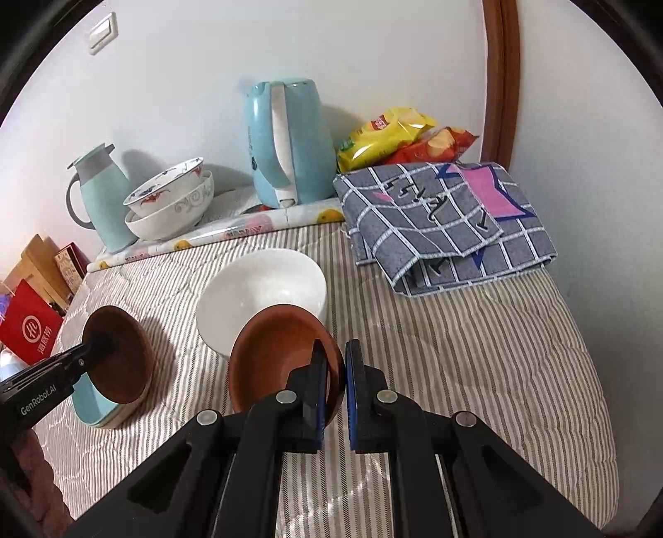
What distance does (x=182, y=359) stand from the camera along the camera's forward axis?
0.241 metres

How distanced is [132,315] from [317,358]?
35.7 centimetres

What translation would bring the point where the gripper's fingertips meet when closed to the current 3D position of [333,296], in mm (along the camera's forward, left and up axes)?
(149, 4, 20)

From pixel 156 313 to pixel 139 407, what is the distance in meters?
0.137

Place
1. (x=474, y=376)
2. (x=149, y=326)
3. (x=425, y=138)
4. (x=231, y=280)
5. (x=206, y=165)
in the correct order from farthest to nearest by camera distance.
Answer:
(x=206, y=165)
(x=425, y=138)
(x=149, y=326)
(x=231, y=280)
(x=474, y=376)

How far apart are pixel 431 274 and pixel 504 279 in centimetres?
10.2

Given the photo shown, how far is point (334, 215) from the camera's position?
348 mm

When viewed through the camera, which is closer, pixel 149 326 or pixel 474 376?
pixel 474 376

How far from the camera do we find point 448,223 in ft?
0.936

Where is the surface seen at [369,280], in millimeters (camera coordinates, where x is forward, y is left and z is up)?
(288, -37, 2)

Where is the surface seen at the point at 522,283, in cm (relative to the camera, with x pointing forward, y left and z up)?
(25.7, -23.1, -0.2)

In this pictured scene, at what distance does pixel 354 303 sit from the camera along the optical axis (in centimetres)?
26.9

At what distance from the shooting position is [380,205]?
279 mm

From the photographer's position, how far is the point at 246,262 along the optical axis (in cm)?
25.0

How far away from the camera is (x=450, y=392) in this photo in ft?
0.637

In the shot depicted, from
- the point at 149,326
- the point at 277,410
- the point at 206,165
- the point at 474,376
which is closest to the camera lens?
the point at 277,410

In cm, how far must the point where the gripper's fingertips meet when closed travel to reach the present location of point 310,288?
11.1

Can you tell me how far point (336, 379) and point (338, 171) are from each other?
0.365m

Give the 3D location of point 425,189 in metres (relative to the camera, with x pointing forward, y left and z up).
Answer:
(0.299, -0.114, 0.119)

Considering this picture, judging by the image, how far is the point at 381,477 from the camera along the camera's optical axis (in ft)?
0.507

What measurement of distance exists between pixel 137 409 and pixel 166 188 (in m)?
0.322

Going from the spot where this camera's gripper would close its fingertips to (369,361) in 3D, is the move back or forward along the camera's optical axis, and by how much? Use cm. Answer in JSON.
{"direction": "forward", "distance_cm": 9.5}

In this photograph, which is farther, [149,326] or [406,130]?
[406,130]

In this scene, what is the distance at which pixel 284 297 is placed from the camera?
0.844 feet

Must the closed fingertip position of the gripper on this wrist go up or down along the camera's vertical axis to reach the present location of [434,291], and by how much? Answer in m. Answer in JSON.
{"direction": "up", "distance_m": 0.026}

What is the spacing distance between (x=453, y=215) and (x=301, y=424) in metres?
0.299

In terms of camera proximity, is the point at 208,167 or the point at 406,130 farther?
the point at 208,167
